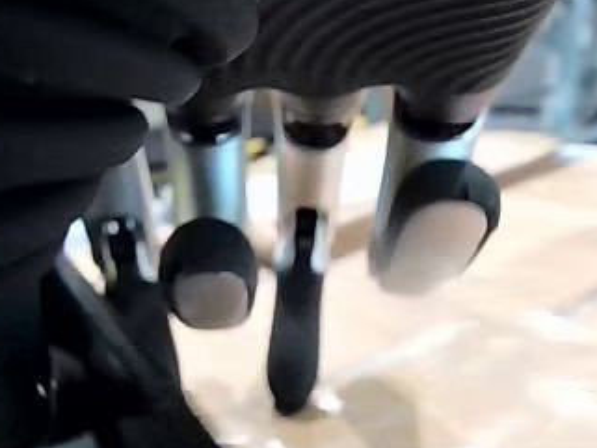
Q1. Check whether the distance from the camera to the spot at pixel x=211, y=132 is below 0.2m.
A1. yes

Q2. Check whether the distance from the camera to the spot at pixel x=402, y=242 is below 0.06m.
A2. no

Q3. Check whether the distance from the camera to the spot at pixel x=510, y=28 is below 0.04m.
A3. no

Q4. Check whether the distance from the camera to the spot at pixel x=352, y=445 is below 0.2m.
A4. yes

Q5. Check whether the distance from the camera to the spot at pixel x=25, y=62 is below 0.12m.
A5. yes

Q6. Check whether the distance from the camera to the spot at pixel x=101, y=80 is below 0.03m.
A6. no

